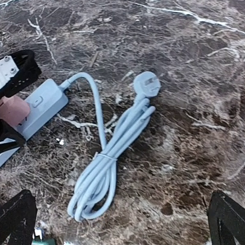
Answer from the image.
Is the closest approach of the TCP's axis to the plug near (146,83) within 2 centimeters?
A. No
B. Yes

A

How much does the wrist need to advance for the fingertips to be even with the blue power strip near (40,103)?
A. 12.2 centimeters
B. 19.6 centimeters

B

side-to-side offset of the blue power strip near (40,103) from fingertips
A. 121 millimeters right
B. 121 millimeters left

B

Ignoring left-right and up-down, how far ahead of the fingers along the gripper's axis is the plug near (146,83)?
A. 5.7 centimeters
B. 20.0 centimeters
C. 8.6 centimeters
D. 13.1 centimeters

B

